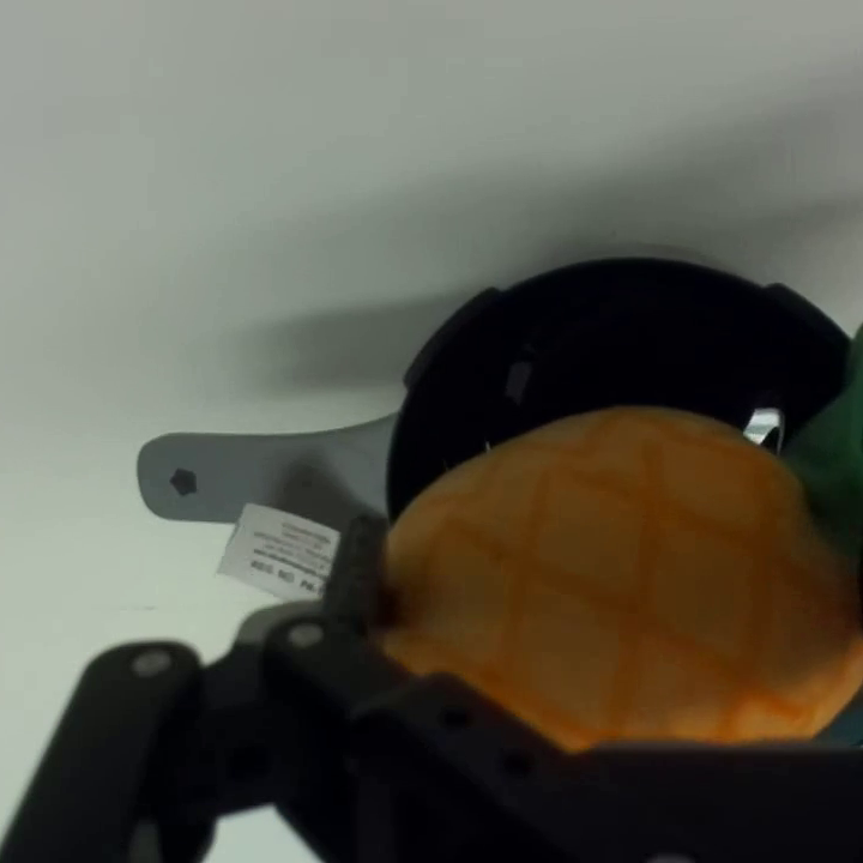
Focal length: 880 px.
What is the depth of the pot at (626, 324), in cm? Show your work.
True span ≈ 9.4 cm
Opposite edges: (401, 407), (830, 322)
Span in pixels = sqrt((830 - 401)^2 + (407 - 322)^2) = 437 px
Distance = focal length * true span / span in pixels = 880 * 9.4 / 437 = 18.9 cm
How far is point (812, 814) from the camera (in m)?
0.087
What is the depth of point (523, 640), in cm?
14.1
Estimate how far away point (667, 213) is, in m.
0.268
